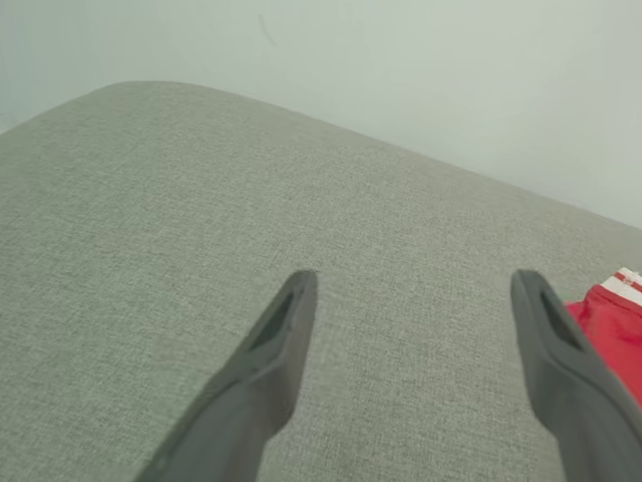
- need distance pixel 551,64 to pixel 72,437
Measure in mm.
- 536 mm
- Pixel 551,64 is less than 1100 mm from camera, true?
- yes
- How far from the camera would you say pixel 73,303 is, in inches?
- 9.5 in
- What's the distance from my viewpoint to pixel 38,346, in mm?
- 222 mm
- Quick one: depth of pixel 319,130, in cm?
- 43.6 cm
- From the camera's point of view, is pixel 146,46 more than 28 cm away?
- yes
